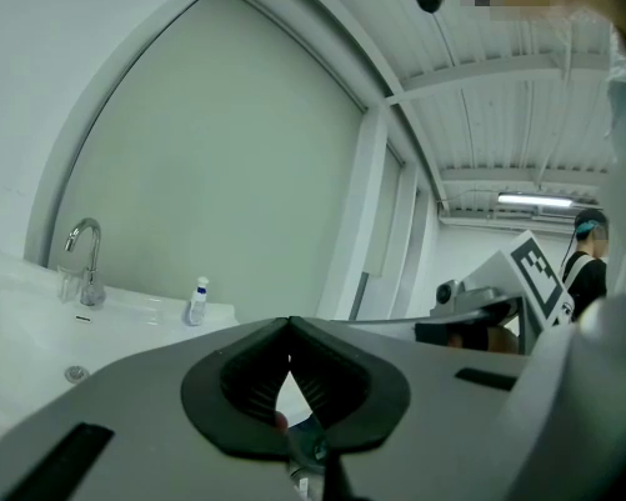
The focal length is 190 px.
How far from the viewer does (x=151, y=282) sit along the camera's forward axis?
58.5cm

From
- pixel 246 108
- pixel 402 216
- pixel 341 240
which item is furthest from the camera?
pixel 402 216

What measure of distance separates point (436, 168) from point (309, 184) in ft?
6.91

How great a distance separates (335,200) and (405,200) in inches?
47.97

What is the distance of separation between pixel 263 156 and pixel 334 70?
1.03m

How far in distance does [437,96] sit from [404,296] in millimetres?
2390

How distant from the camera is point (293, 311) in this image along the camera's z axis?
1.17m

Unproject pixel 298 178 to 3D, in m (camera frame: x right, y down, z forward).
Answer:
(-0.080, -0.416, 1.029)

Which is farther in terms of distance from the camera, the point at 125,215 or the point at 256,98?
the point at 256,98

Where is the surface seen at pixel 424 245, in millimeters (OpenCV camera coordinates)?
(1638, -51, 2633)

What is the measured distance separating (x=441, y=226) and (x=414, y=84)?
9.622 ft

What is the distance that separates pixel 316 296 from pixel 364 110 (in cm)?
163.2

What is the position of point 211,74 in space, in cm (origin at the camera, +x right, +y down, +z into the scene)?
(-43.9, -80.5, 56.9)

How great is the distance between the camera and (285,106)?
0.88m

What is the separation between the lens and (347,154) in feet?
4.39

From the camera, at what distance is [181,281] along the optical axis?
0.68m

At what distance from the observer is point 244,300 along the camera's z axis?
2.980 feet

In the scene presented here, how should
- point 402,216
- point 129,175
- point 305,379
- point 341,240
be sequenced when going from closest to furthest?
point 305,379 < point 129,175 < point 341,240 < point 402,216

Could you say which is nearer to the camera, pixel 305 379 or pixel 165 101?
pixel 305 379

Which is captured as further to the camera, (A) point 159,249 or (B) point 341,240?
(B) point 341,240

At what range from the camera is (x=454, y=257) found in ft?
10.60

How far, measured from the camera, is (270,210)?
3.071ft

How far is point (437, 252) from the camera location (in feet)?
11.10
